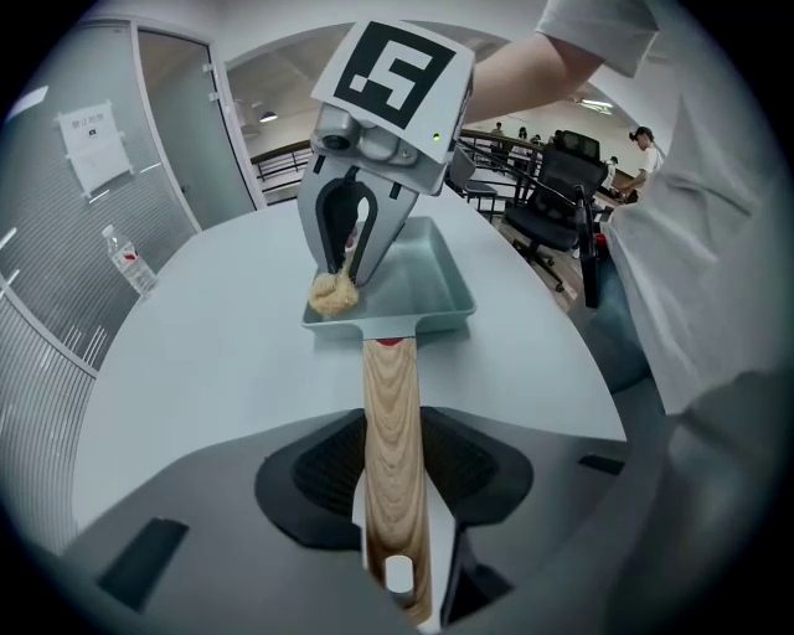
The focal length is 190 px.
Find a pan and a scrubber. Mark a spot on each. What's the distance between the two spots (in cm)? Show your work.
Pan: at (427, 292), depth ≈ 22.3 cm
Scrubber: at (333, 294), depth ≈ 15.7 cm
Offset across the image ≈ 9.4 cm
Depth offset = 22.3 - 15.7 = 6.6 cm
Straight-line distance = √(offset across the image² + depth offset²) = √(9.4² + 6.6²) = 11.5 cm
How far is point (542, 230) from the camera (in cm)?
81.8
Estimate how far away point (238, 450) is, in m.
0.114
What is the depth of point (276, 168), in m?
2.010
